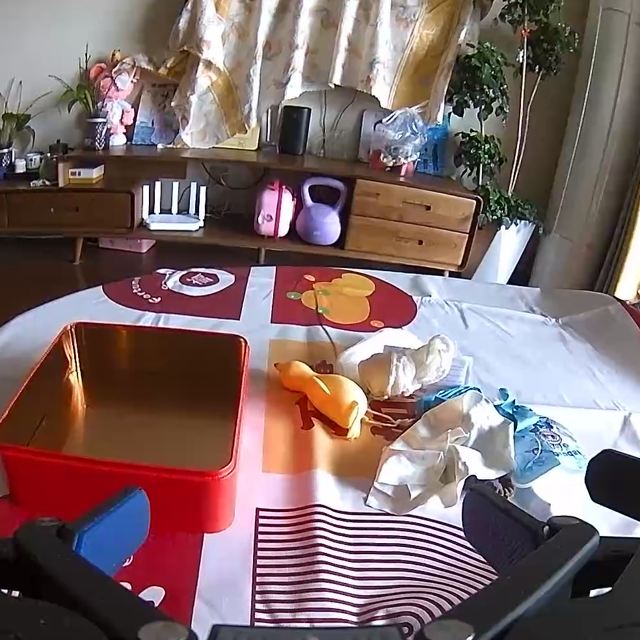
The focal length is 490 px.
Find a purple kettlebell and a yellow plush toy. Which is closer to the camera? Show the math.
Purple kettlebell: pixel (322, 220), depth ~ 181.6 cm
Yellow plush toy: pixel (328, 396), depth ~ 45.0 cm
Depths: 45.0 < 181.6
Closer to the camera: yellow plush toy
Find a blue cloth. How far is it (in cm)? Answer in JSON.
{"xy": [540, 435], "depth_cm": 42.3}
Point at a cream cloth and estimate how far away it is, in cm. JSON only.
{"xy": [442, 454], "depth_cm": 39.6}
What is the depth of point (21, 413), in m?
0.342
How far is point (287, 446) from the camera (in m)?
0.425
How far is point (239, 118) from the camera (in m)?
1.768
